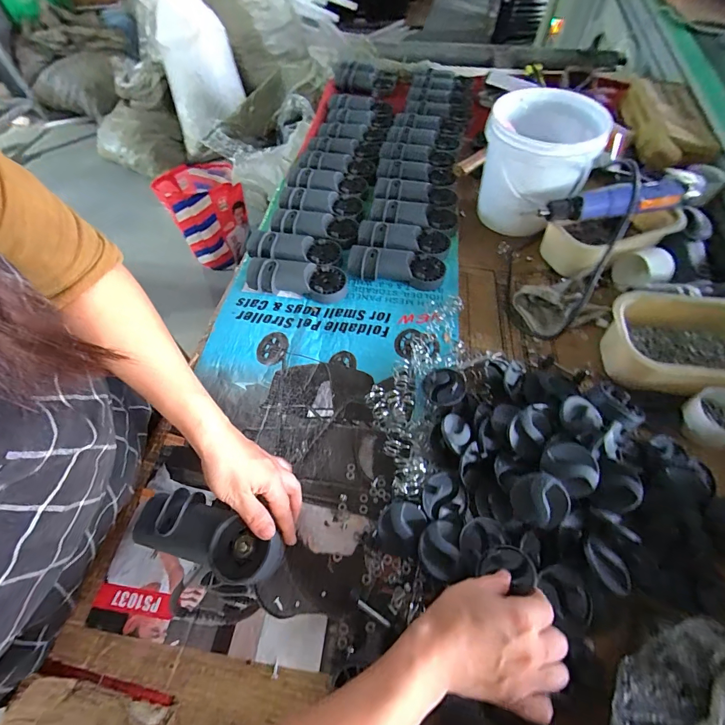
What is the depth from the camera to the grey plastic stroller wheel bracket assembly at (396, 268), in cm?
61.3
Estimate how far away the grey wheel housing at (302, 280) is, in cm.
60.3
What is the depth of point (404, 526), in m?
0.389
